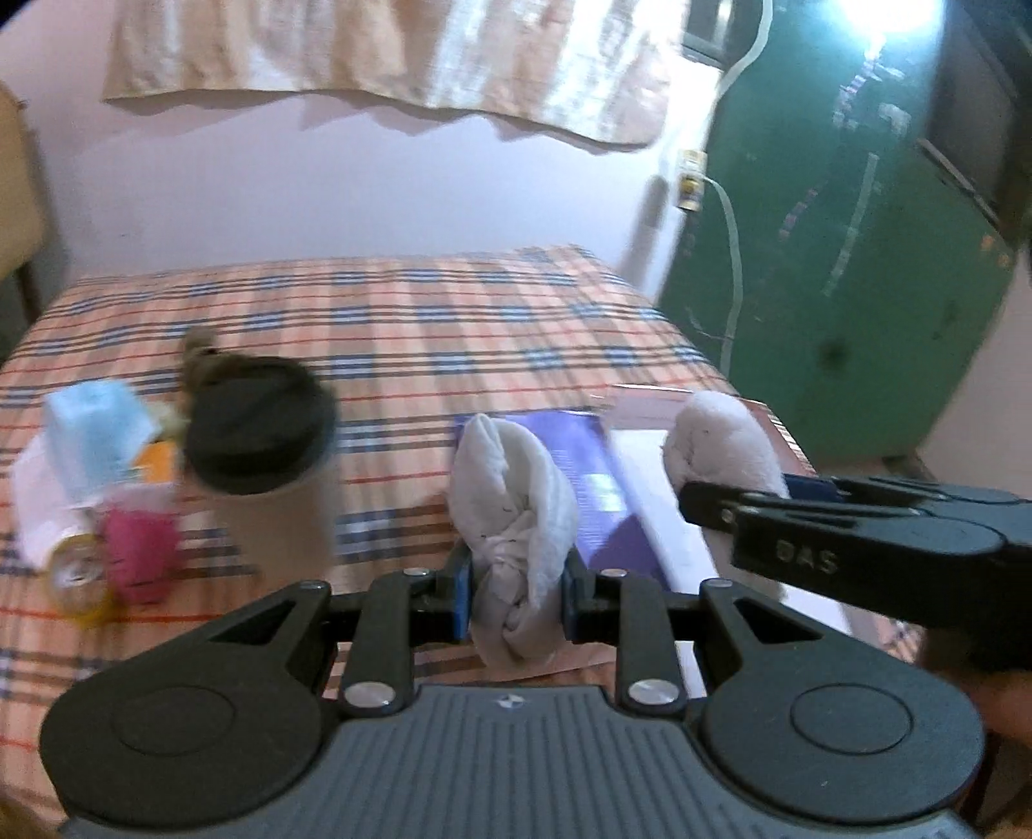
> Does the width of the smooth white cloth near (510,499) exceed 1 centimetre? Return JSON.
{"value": true}
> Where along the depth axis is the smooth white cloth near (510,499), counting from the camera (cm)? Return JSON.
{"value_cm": 13.4}
